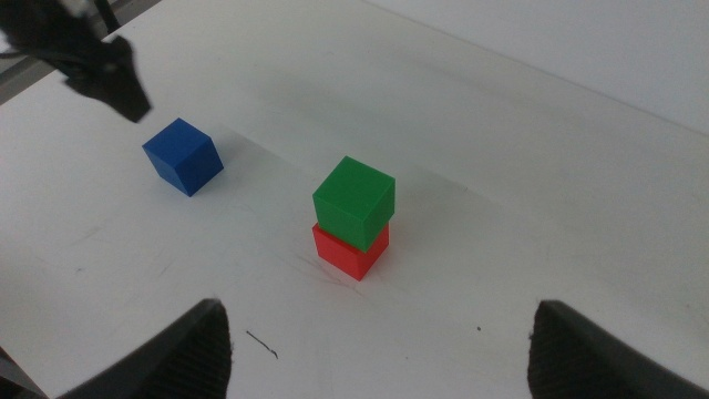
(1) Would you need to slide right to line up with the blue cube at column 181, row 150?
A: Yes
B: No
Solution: B
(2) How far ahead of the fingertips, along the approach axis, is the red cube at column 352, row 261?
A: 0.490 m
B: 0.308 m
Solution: B
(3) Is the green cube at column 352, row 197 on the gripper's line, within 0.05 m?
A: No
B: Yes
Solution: A
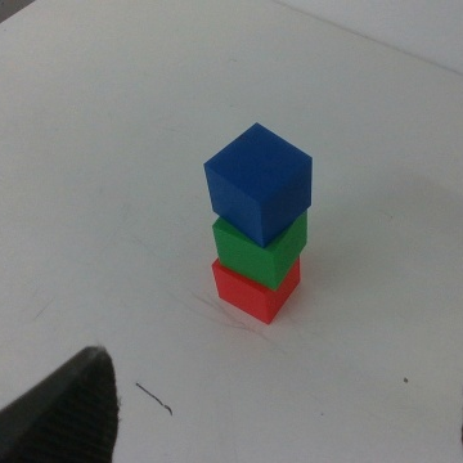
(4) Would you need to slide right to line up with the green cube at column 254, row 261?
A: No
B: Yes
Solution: A
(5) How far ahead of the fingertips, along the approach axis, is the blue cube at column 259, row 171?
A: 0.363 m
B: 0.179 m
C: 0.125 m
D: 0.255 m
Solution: D
